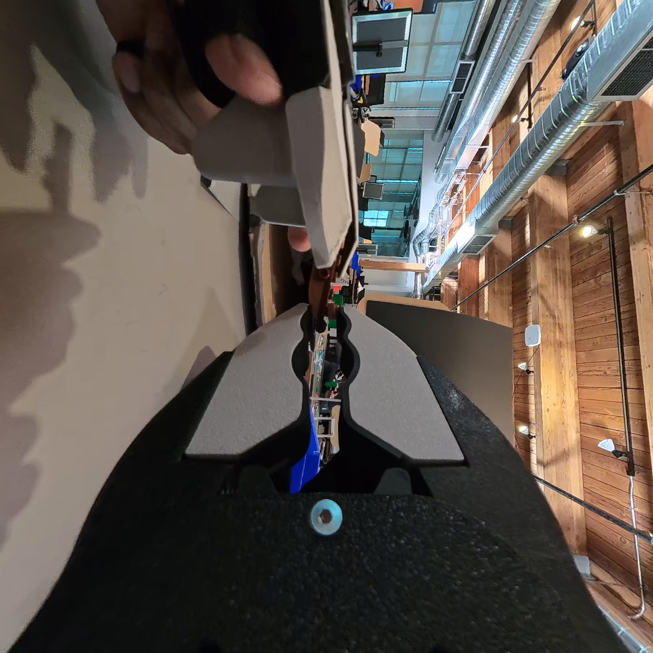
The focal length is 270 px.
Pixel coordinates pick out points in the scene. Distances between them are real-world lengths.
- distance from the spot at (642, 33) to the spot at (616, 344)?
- 2371 mm.
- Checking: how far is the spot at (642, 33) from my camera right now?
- 1673 mm.
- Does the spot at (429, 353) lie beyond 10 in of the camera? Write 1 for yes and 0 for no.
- 1
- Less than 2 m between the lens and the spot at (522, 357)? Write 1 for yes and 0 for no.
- 0
